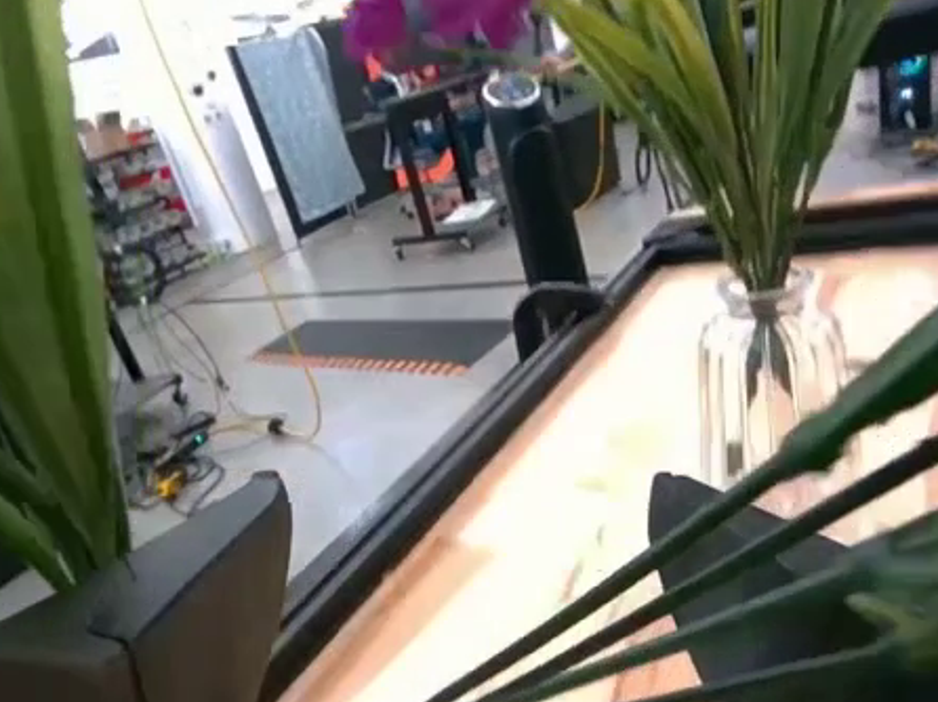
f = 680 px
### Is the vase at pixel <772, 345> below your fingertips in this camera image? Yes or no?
No

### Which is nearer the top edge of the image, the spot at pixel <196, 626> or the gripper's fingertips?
The gripper's fingertips

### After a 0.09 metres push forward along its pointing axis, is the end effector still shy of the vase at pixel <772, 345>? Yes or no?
Yes

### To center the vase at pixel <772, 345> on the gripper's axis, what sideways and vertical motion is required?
Right: 13.4 centimetres; down: 2.3 centimetres

